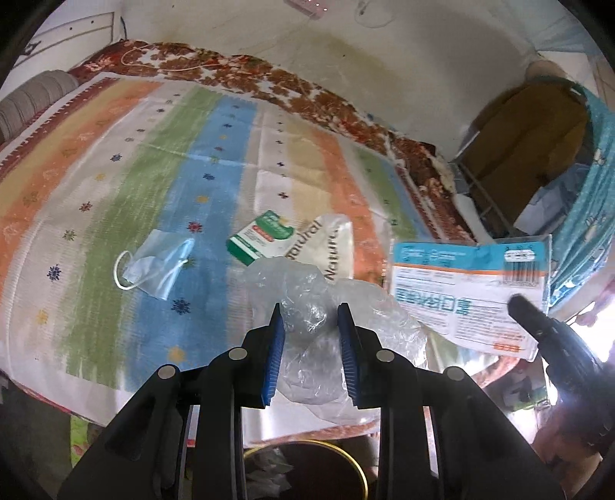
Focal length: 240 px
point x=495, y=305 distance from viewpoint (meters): 0.15
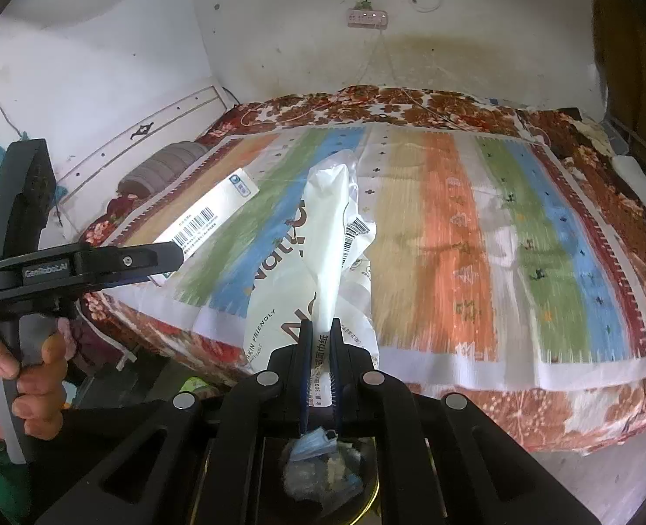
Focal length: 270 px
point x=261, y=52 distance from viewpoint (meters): 1.10
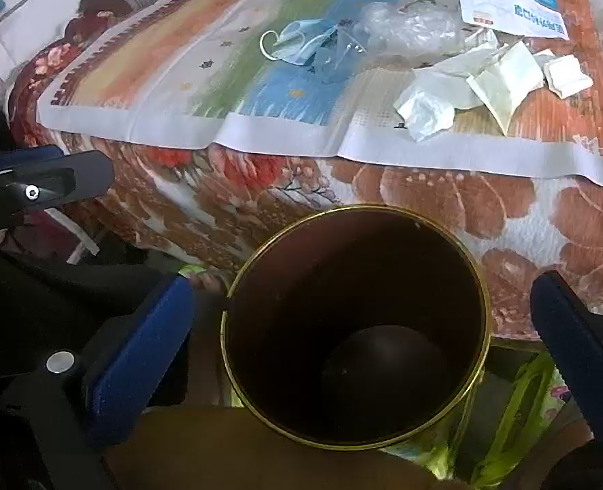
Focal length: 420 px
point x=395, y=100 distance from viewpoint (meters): 0.42
